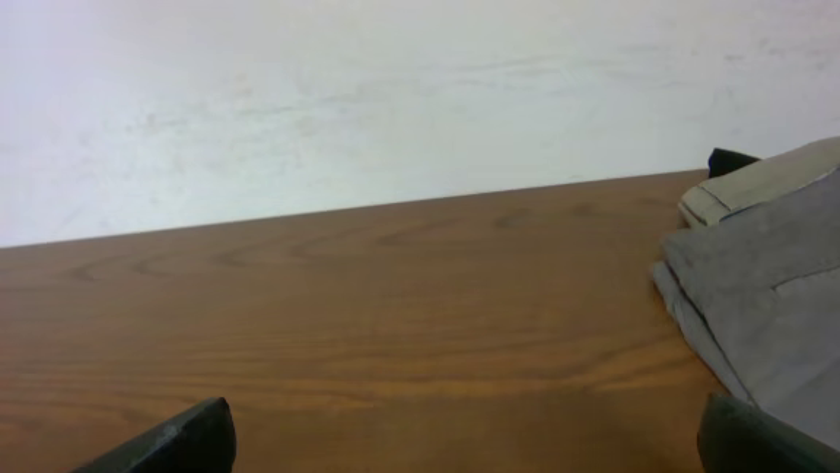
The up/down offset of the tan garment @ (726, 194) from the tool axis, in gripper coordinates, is 55 mm down.
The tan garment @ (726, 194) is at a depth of 439 mm.
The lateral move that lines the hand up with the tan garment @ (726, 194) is 244 mm right.
